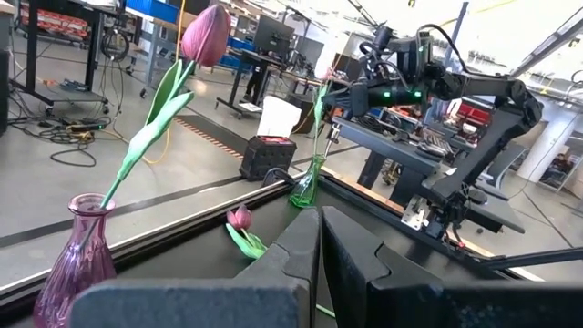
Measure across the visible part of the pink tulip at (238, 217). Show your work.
Physical span ~ 4.2 cm
Opposite edges: (227, 217), (250, 217)
Apparent span = 250 - 227 = 23 px
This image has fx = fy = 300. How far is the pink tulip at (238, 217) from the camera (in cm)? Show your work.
Distance from the camera = focal length * physical span / apparent span = 300 * 4.2 / 23 = 54.8 cm
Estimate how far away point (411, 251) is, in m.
0.694
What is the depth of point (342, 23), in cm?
523.2
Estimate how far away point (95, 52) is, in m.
2.888
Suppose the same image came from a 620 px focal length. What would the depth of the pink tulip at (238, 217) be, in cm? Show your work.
Distance from the camera = focal length * physical span / apparent span = 620 * 4.2 / 23 = 113.2 cm
